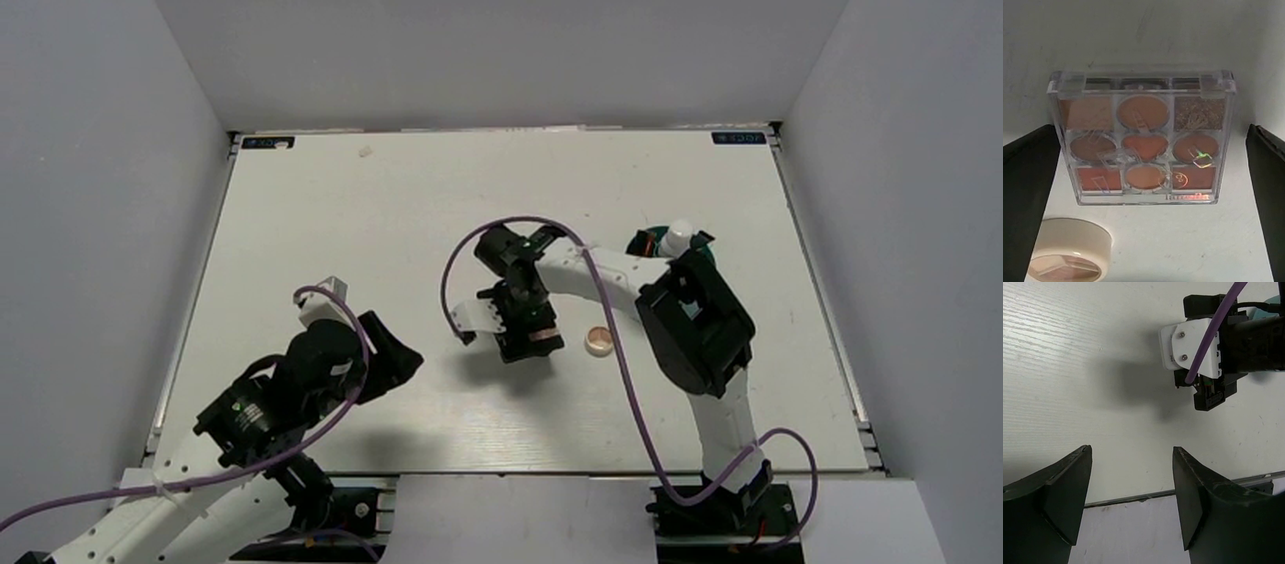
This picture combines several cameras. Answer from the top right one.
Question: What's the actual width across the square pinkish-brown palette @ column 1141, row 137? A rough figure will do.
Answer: Around 67mm, I'd say.

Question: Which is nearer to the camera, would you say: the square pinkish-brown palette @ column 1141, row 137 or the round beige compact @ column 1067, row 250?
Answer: The square pinkish-brown palette is in front.

